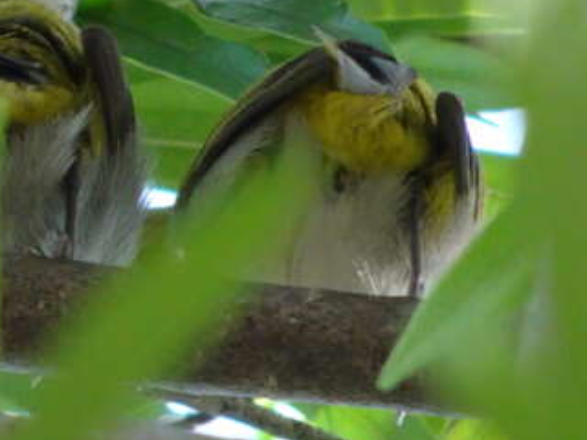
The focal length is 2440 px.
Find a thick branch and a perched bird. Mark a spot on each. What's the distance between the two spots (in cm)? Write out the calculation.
Thick branch: pixel (232, 365), depth ~ 42.4 cm
Perched bird: pixel (356, 169), depth ~ 51.1 cm
Offset across the image ~ 4.5 cm
Depth offset = 51.1 - 42.4 = 8.7 cm
Distance = sqrt(offset across the image**2 + depth offset**2) = sqrt(4.5**2 + 8.7**2) = 9.8 cm
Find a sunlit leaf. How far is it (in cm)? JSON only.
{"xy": [283, 10], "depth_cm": 53.3}
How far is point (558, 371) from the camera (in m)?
0.25
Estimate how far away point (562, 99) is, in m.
0.25
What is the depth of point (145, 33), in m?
0.58
